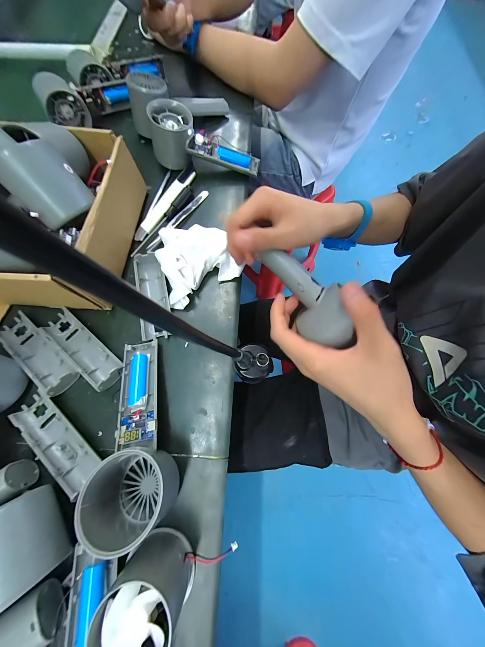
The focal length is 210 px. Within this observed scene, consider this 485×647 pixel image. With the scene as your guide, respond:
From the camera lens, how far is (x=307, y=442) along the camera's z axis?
321mm

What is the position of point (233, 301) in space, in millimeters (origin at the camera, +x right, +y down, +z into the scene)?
(-12, -27, 257)

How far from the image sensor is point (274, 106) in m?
0.381

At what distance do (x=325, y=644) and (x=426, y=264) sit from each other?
1268 mm

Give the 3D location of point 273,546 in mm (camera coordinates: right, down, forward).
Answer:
(125, 915, 847)

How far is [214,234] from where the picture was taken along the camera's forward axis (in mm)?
267

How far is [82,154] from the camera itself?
24.6 centimetres

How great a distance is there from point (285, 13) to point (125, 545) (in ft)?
7.864

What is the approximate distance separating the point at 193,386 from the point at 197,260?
0.145m

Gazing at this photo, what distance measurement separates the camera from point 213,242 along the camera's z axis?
260mm

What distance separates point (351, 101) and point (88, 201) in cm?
56.0

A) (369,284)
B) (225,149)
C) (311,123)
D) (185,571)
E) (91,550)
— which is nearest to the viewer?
(91,550)

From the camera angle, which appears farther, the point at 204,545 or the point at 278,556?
the point at 278,556

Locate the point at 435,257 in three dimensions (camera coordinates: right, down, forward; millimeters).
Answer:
(241, -83, 259)

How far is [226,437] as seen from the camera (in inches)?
8.16

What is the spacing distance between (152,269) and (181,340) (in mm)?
104

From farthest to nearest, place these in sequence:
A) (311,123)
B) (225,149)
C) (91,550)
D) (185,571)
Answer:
(311,123)
(225,149)
(185,571)
(91,550)

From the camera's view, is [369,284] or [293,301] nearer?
[293,301]

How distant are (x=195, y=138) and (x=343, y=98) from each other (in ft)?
1.208

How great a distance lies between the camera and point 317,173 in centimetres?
56.5

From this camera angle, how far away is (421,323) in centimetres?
25.0

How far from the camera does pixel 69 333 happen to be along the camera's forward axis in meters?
0.234
